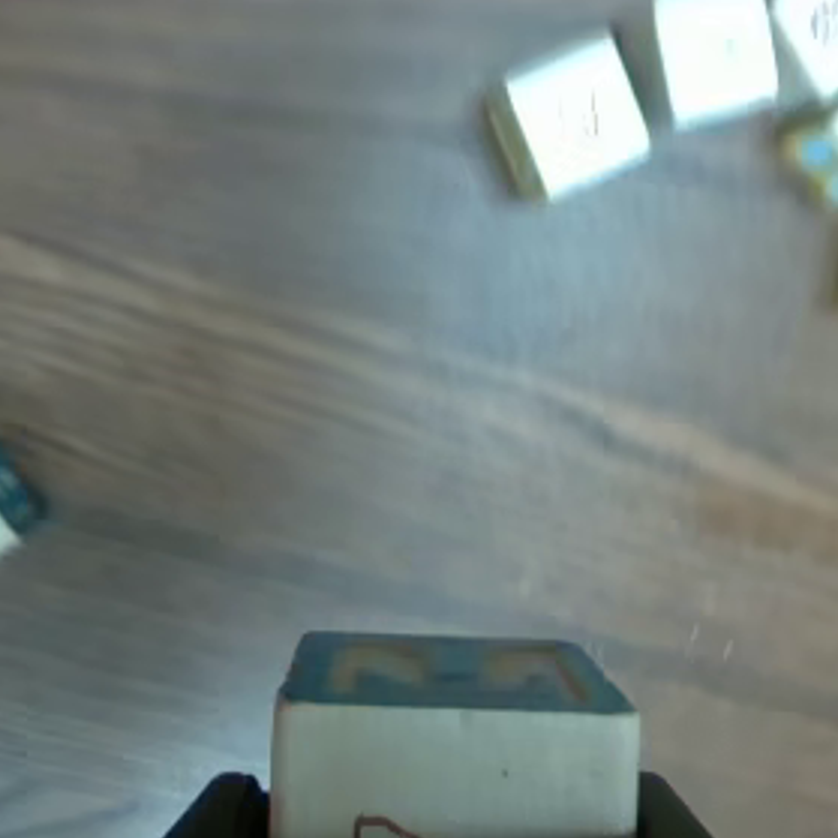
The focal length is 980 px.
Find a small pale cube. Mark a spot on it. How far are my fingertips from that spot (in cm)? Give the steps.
Where the fingertips would meet: pixel (404, 831), depth ≈ 9.5 cm
Small pale cube: pixel (569, 121), depth ≈ 25.2 cm
Ahead = object depth - fingertip depth = 25.2 - 9.5 = 15.7 cm
Right of the fingertips ≈ 4.1 cm
Down from the fingertips ≈ -12.8 cm
Straight-line distance = sqrt(ahead^2 + right^2 + down^2) = sqrt(15.7^2 + 4.1^2 + (-12.8)^2) = 20.7 cm
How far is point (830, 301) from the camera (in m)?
0.30
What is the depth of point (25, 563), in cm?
29.1
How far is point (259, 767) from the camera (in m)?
0.31
